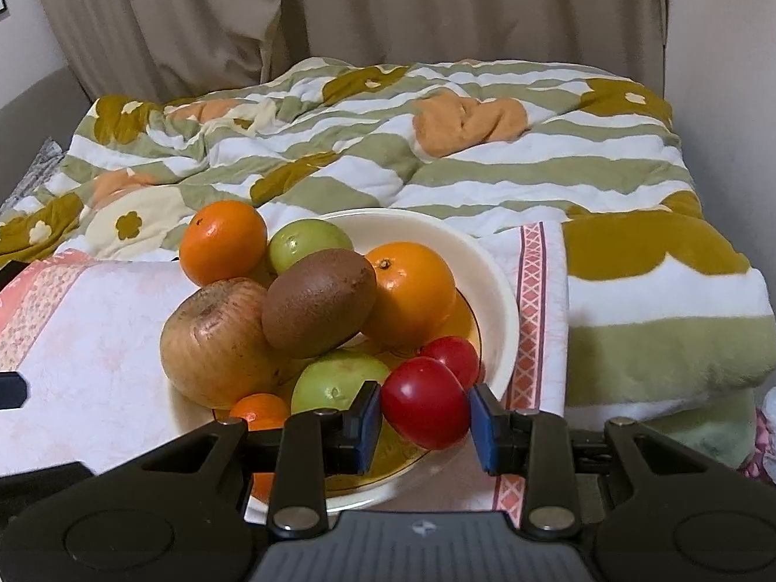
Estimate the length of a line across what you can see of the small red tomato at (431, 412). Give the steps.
Actual size ≈ 3.1 cm
Edge pixels: (397, 368), (454, 442)
Size in pixels = √((454 − 397)² + (442 − 368)²) = 93 px
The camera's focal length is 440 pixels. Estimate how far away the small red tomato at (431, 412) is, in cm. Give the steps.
Distance from the camera = focal length × actual size / size in pixels = 440 × 3.1 / 93 = 14.7 cm
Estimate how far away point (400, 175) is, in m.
0.714
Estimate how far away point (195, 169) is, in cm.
90.7
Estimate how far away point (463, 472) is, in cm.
19.0
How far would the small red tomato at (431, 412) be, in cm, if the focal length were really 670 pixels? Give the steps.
Distance from the camera = focal length × actual size / size in pixels = 670 × 3.1 / 93 = 22.3 cm
